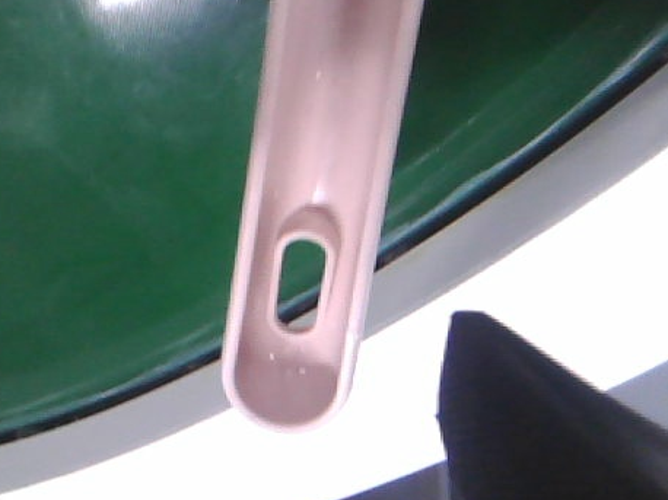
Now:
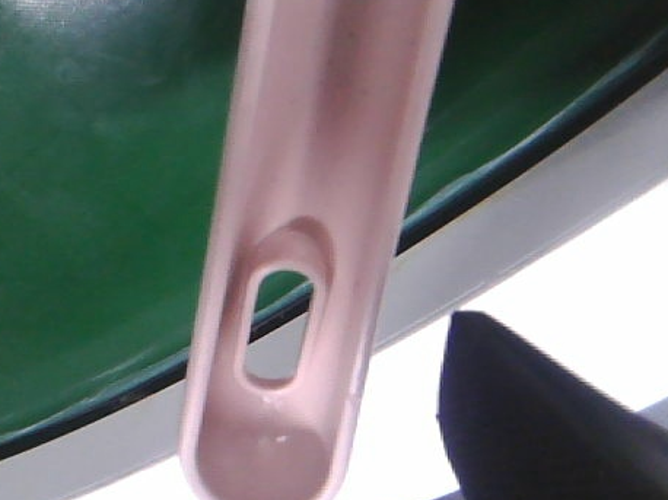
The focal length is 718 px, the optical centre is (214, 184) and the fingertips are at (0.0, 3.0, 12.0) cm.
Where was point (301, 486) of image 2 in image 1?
[314, 404]
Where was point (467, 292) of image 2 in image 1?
[470, 270]
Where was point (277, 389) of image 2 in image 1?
[301, 334]
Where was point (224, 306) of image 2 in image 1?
[254, 262]
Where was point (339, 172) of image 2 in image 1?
[338, 165]
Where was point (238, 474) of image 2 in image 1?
[267, 394]
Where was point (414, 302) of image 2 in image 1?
[424, 283]
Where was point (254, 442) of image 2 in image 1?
[281, 373]
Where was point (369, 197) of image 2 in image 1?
[364, 178]
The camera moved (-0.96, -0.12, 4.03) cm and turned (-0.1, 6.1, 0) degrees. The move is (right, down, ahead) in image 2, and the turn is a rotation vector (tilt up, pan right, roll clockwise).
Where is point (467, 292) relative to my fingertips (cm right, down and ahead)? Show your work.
Same point in image 1: (470, 270)
Lens distortion: small
Without the rotation = (470, 270) rotated by (0.1, -6.1, 0) degrees = (387, 266)
Shift in x = 387 − 467 = -80 px
Pixels from centre = 387 − 214 = 173 px
Depth = (focal length × move right − pixels from centre × move ahead) ÷ shift = (718 × (-0.96) − 173 × 4.03) ÷ (-80) = (-689.28 − 697.19) ÷ (-80) = -1386.47 ÷ (-80) = 17.3 cm
Right of the camera = (x − centre x) × depth ÷ focal length = (467 − 214) × 17.3 ÷ 718 = 6.1 cm
Down from the camera = (y − centre y) × depth ÷ focal length = (292 − 184) × 17.3 ÷ 718 = 2.6 cm
From the fingertips = (right, down, depth) − fingertips = (6.1, 2.6, 17.3) − (0.0, 3.0, 12.0) = (6.1, -0.4, 5.3) cm
Is that point where the fingertips would close? no
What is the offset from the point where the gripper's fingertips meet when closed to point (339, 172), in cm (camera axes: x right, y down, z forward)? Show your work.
Same point in image 1: (338, 165)
Lens distortion: small
Without the rotation = (338, 165) rotated by (0.1, -6.1, 0) degrees = (260, 164)
Shift in x = 260 − 339 = -79 px
Pixels from centre = 260 − 214 = 46 px
Depth = (focal length × move right − pixels from centre × move ahead) ÷ shift = (718 × (-0.96) − 46 × 4.03) ÷ (-79) = (-689.28 − 185.38) ÷ (-79) = -874.66 ÷ (-79) = 11.1 cm
Right of the camera = (x − centre x) × depth ÷ focal length = (339 − 214) × 11.1 ÷ 718 = 1.9 cm
Down from the camera = (y − centre y) × depth ÷ focal length = (172 − 184) × 11.1 ÷ 718 = -0.2 cm
From the fingertips = (right, down, depth) − fingertips = (1.9, -0.2, 11.1) − (0.0, 3.0, 12.0) = (1.9, -3.2, -0.9) cm
Is that point where the fingertips would close? no
